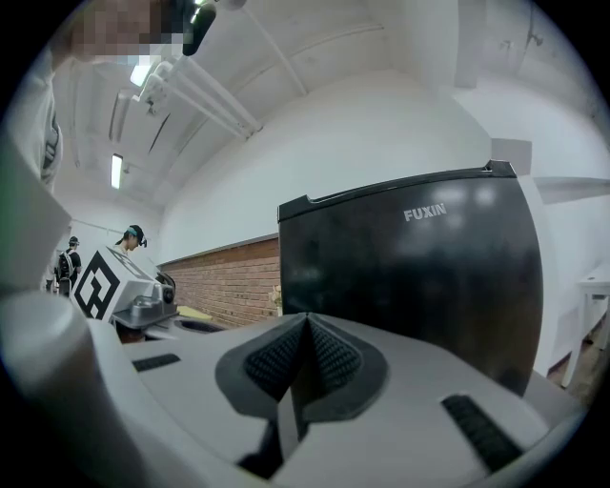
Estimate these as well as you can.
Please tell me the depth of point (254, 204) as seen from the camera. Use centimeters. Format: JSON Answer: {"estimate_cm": 118.7}
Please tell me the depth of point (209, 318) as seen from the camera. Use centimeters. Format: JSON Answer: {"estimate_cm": 117.3}
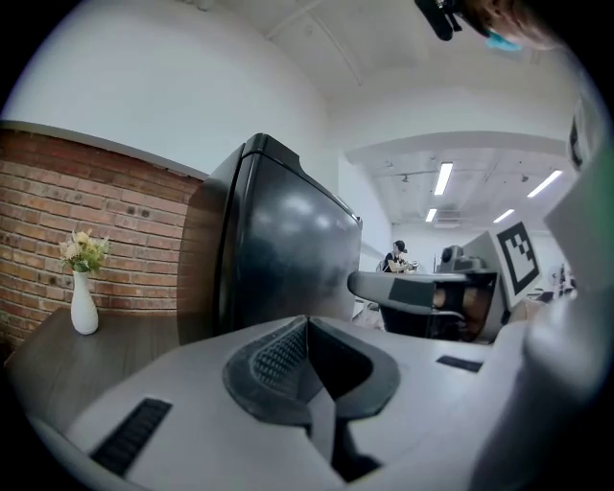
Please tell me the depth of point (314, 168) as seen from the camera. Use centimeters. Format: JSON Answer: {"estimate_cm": 123.3}
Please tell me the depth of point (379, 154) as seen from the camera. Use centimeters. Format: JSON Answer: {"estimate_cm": 120.1}
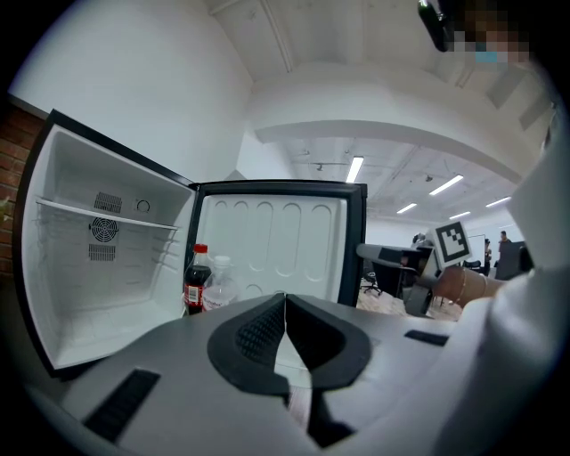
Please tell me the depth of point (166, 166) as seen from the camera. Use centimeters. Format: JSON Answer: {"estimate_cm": 64.4}
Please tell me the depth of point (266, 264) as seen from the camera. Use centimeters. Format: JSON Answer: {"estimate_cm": 22.8}
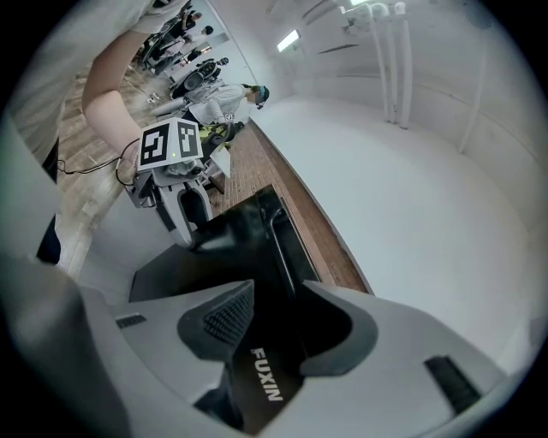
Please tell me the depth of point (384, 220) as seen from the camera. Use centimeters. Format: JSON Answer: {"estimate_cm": 63.2}
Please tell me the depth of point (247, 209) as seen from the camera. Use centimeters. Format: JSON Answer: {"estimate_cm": 18.4}
